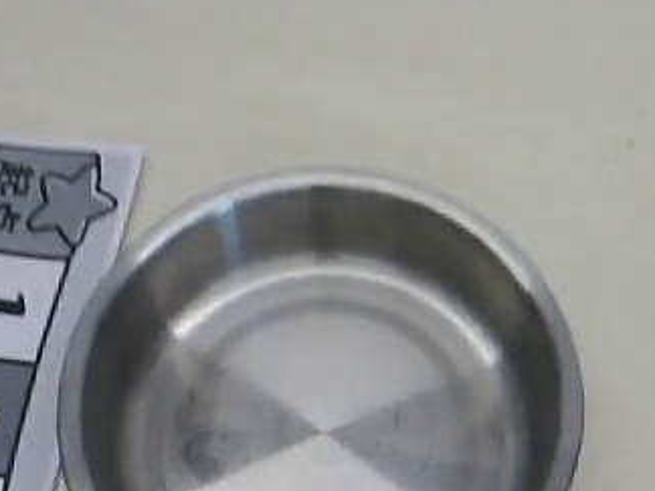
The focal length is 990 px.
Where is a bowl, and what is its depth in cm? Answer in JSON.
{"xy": [324, 352], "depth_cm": 39.4}
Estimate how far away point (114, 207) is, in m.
0.422
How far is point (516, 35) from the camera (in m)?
0.459
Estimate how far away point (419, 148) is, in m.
0.434
